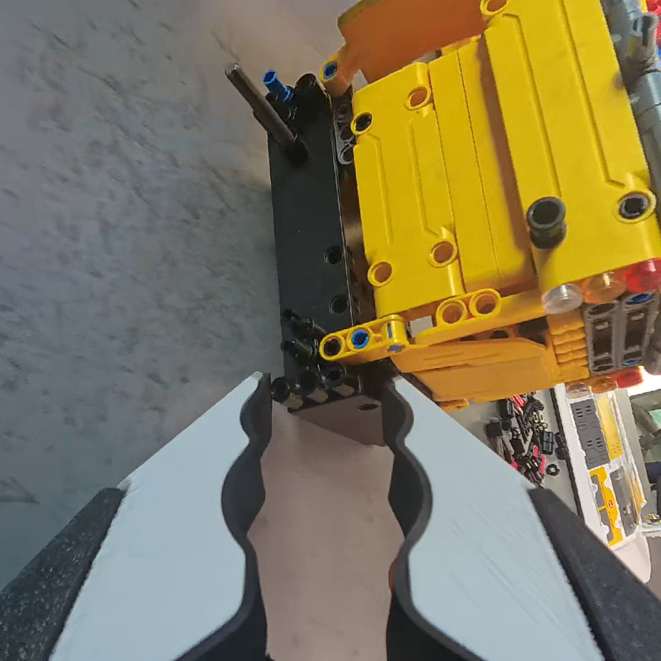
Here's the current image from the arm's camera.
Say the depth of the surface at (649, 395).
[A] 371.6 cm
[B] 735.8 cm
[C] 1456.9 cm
A
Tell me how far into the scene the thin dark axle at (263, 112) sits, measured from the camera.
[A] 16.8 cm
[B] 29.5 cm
A
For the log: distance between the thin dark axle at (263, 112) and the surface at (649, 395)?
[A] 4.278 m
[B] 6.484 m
A
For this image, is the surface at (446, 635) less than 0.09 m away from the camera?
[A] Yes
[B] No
A
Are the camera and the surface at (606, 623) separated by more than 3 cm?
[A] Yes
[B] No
A
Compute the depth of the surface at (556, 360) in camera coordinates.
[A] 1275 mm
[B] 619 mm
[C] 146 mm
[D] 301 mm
C
